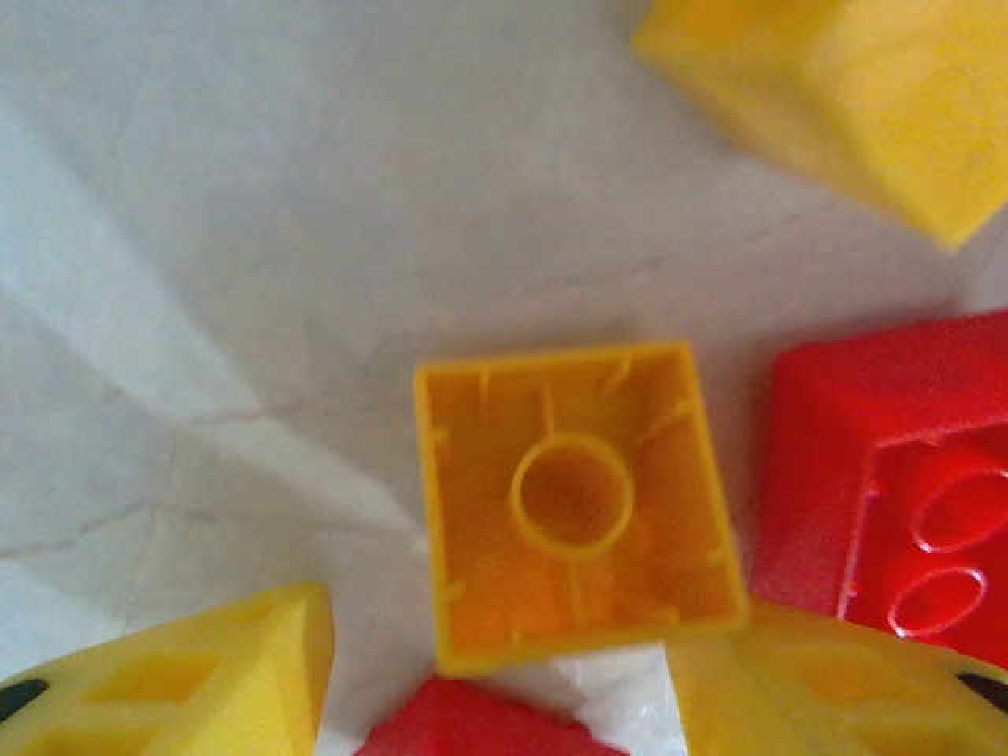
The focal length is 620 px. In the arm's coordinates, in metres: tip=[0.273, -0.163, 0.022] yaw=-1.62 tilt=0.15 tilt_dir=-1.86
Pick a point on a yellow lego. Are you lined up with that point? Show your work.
Yellow lego: pixel (578, 528)
Where the gripper would land: (494, 582)
Error right in the picture ~ 0.008 m
Error up in the picture ~ 0.025 m
Picture right, in the arm's axes = (cos(yaw), sin(yaw)) = (cos(-1.62), sin(-1.62)) = (-0.049, -0.999)
Picture up, in the arm's axes = (-sin(yaw), cos(yaw)) = (0.999, -0.049)
Move = error right * picture right + error up * picture up = 0.008 * (-0.049, -0.999) + 0.025 * (0.999, -0.049) = (0.025, -0.009) m
New position = tip + move = (0.273, -0.163) + (0.025, -0.009) = (0.298, -0.172) m
Length of the move = sqrt(0.025**2 + (-0.009)**2) = 0.027 m
Lined up (within 0.02 m)? 0.027 >= 0.02, so no
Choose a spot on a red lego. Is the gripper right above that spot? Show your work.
Red lego: pixel (884, 496)
Where the gripper would land: (494, 582)
Error right in the picture ~ 0.046 m
Error up in the picture ~ 0.026 m
Picture right, in the arm's axes = (cos(yaw), sin(yaw)) = (cos(-1.62), sin(-1.62)) = (-0.049, -0.999)
Picture up, in the arm's axes = (-sin(yaw), cos(yaw)) = (0.999, -0.049)
Move = error right * picture right + error up * picture up = 0.046 * (-0.049, -0.999) + 0.026 * (0.999, -0.049) = (0.024, -0.047) m
New position = tip + move = (0.273, -0.163) + (0.024, -0.047) = (0.297, -0.210) m
Length of the move = sqrt(0.024**2 + (-0.047)**2) = 0.053 m
Lined up (within 0.02 m)? 0.053 >= 0.02, so no
